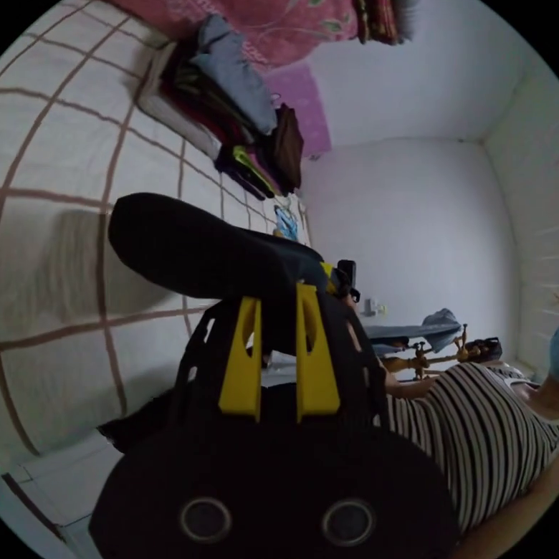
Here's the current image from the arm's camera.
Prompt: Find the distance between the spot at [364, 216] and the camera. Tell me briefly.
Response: About 1.968 meters from the camera.

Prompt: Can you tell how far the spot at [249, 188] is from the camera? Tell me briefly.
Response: About 0.874 meters.

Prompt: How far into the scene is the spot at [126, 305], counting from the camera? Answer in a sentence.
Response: The camera is 0.303 meters from the spot at [126, 305].

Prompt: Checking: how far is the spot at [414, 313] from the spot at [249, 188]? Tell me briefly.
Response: Straight line: 1.883 meters.

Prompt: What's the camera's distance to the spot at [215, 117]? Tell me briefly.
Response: Roughly 0.443 meters.

